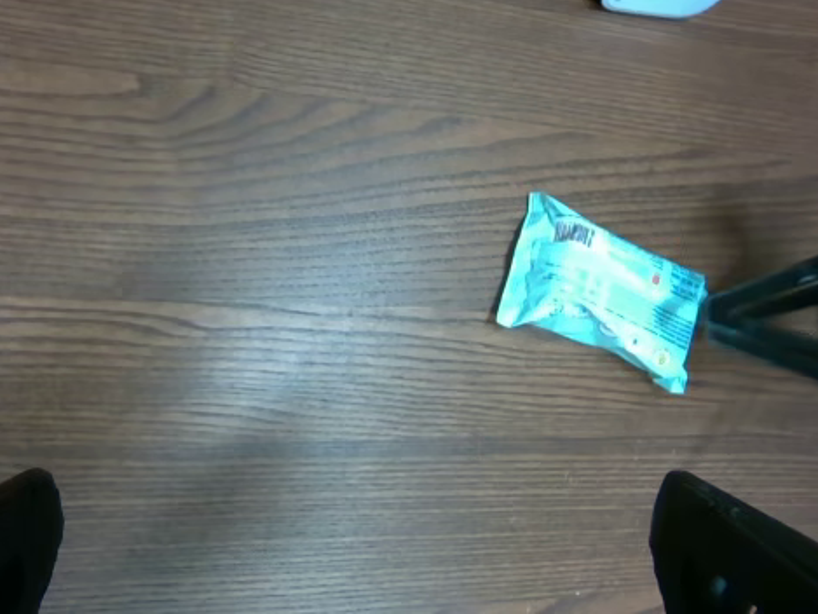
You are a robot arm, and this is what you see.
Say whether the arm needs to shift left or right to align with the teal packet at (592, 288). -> right
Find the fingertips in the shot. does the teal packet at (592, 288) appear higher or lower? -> higher
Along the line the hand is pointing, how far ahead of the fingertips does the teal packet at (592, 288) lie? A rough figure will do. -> around 24cm
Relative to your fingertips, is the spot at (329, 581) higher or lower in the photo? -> lower
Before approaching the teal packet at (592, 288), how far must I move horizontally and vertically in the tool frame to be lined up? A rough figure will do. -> 15cm to the right, 7cm down
